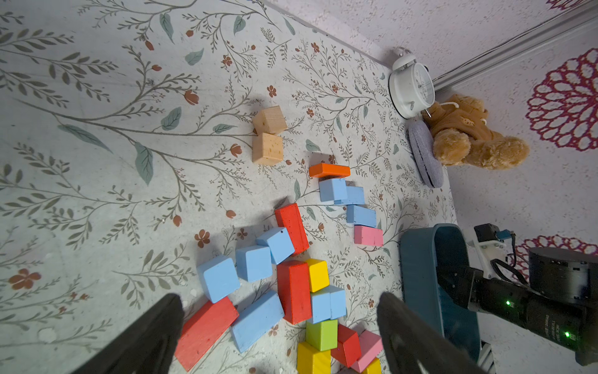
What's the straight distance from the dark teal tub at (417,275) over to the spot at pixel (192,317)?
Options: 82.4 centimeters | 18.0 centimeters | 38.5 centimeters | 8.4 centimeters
38.5 centimeters
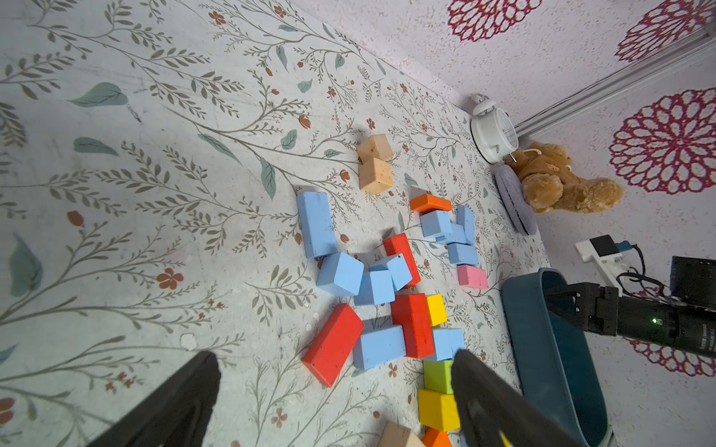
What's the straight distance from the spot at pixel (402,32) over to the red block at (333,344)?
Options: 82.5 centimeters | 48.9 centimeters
48.9 centimeters
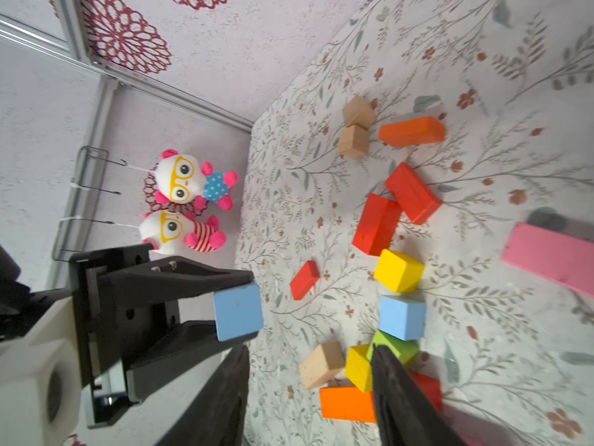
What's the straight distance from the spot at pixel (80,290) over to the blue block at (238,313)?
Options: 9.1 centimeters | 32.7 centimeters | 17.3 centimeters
9.1 centimeters
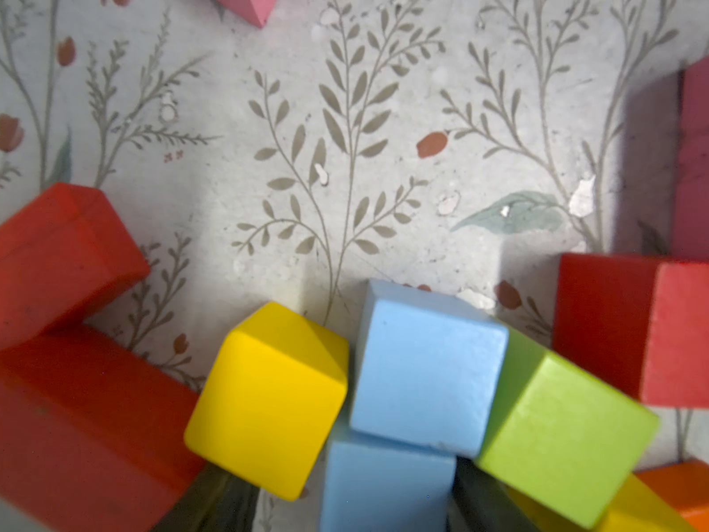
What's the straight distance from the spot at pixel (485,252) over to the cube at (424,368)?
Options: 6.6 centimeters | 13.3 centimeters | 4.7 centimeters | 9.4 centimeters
4.7 centimeters
